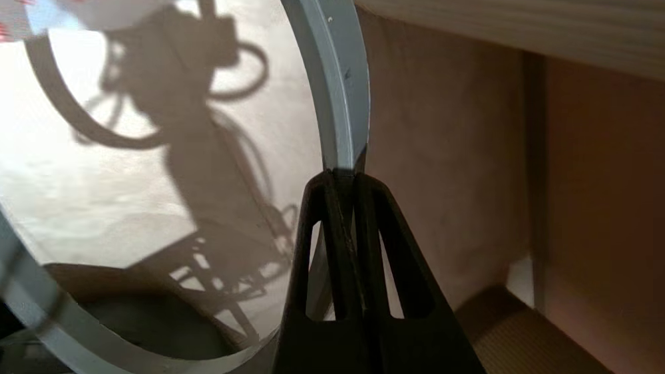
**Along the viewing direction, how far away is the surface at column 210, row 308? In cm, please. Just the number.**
76.0

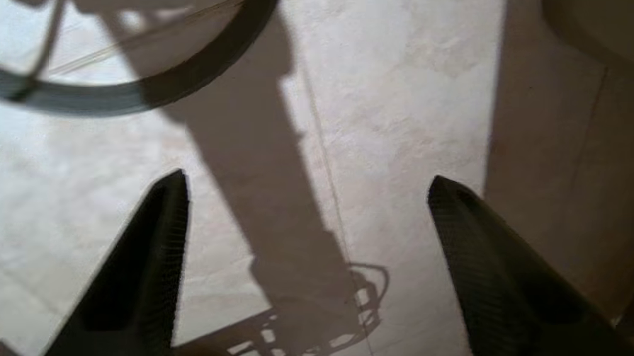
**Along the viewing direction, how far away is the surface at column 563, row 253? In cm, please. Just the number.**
71.1

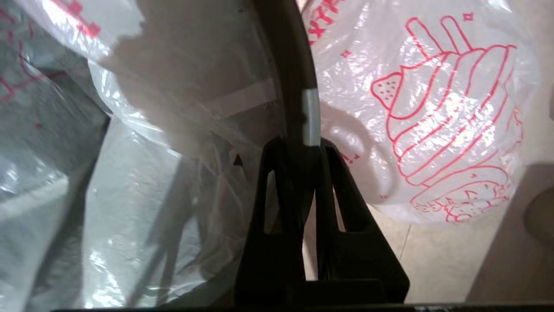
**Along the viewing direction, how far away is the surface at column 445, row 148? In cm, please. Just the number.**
25.6

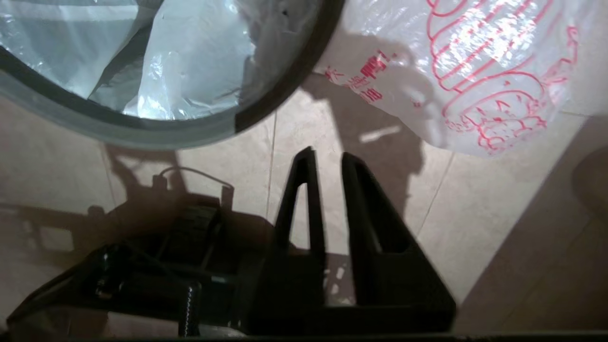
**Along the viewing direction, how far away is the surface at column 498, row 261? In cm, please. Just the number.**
63.2

